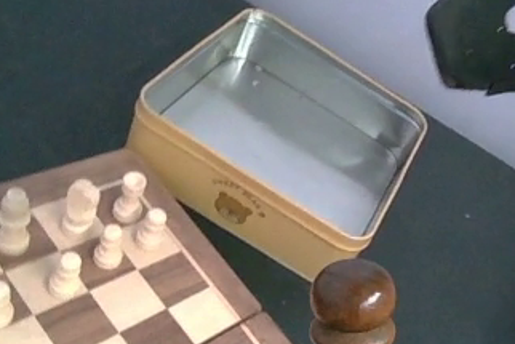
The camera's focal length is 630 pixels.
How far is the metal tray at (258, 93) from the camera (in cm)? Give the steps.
Real span: about 20.2 cm
Opposite edges: (192, 51), (395, 183)
Span in the image = sqrt((395 - 192)^2 + (183 - 51)^2) = 242 px
Distance = focal length * real span / span in the image = 630 * 20.2 / 242 = 52.6 cm
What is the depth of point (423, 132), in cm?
53.4
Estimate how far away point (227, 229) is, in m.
0.441
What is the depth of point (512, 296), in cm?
53.2
